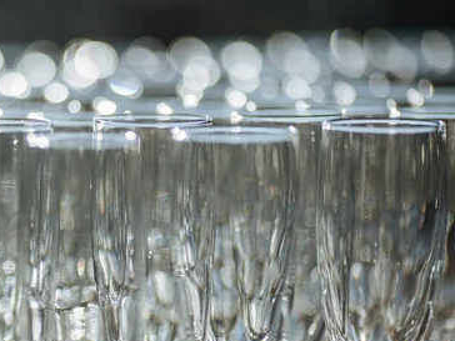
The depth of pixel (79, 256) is 86.2 cm.
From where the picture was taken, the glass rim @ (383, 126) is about 85.4 cm away.
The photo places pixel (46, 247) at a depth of 85.3 cm.
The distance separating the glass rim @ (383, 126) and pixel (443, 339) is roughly 13.1 cm.
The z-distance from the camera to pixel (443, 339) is 93.2 cm.
